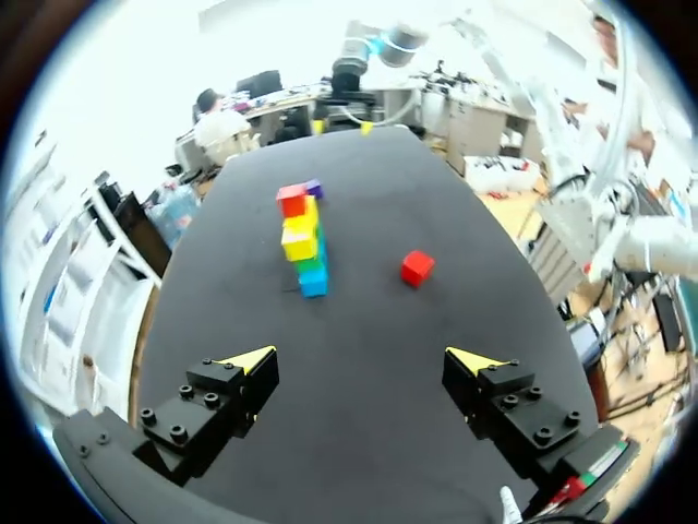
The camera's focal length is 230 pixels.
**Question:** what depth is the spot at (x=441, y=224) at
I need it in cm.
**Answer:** 38.8 centimeters from the camera.

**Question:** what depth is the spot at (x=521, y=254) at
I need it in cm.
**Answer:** 33.1 centimeters from the camera.

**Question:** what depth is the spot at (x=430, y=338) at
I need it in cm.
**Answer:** 26.1 centimeters from the camera.

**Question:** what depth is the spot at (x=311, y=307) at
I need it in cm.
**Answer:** 30.2 centimeters from the camera.

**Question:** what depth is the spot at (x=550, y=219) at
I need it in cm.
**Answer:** 46.2 centimeters from the camera.

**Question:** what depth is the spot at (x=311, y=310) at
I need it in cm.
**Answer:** 29.8 centimeters from the camera.

